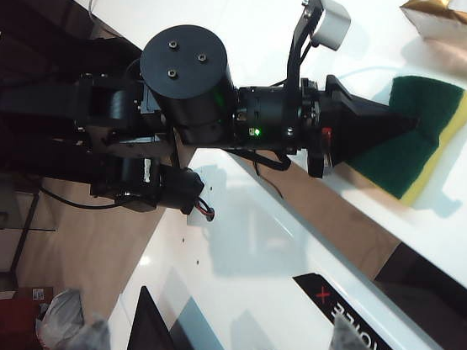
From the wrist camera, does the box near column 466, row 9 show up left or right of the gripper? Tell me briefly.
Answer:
Confirmed: right.
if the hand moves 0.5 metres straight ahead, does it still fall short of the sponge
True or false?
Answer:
false
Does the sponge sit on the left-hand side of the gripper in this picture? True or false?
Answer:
false
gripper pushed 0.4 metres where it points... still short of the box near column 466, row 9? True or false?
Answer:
false
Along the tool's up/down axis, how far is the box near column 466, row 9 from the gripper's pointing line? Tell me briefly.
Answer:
Estimate: 0.039 metres up.
